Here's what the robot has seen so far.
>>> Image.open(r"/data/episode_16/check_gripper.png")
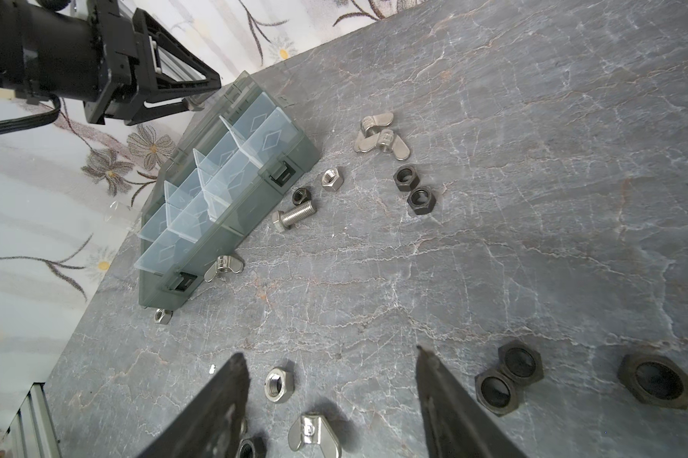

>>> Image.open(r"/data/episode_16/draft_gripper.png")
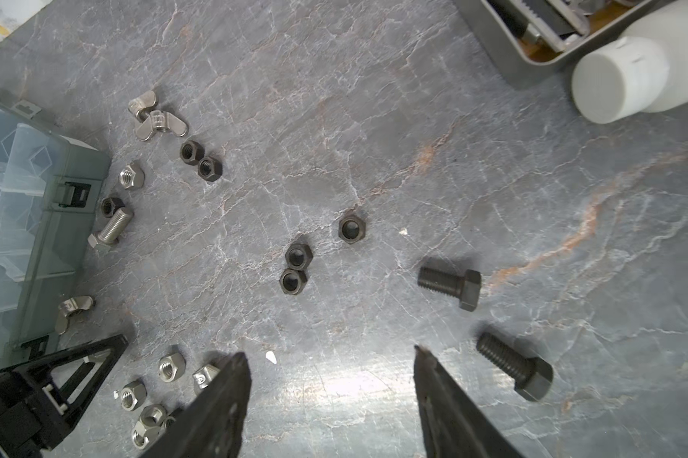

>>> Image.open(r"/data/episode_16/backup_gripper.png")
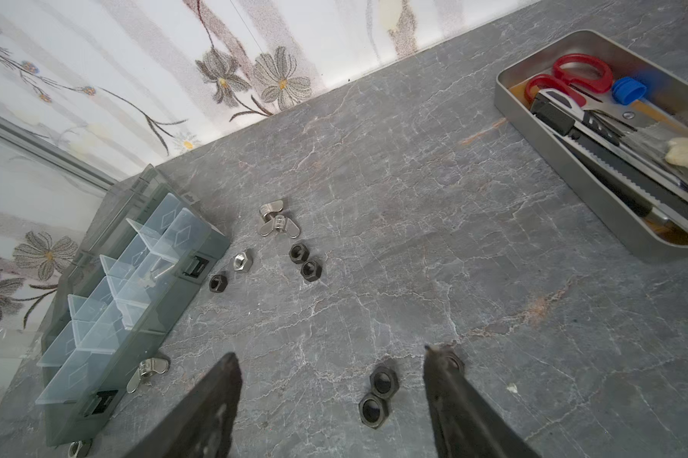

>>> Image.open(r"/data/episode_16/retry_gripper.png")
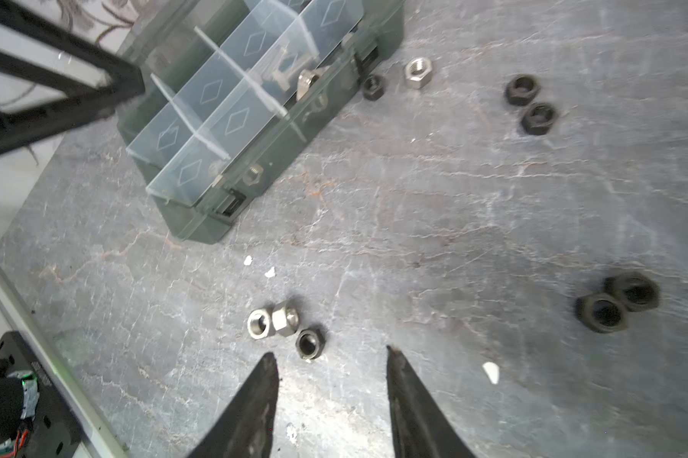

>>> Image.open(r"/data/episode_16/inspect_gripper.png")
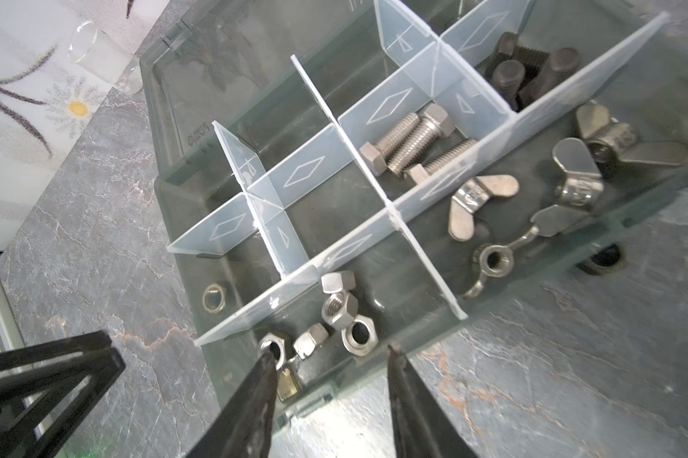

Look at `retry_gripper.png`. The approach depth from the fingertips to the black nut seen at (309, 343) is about 3.6 inches.
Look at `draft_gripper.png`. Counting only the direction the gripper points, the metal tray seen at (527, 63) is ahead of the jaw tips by 4.8 inches.
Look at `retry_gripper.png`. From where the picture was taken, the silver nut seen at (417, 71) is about 10.1 inches away.
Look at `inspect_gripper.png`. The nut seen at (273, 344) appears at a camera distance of 7.8 inches.
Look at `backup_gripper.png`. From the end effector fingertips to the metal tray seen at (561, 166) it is 9.9 inches.
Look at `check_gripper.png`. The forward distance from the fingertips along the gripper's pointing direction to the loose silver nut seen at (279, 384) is 3.4 inches.
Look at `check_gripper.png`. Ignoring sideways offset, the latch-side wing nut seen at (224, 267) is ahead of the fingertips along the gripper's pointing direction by 8.3 inches.
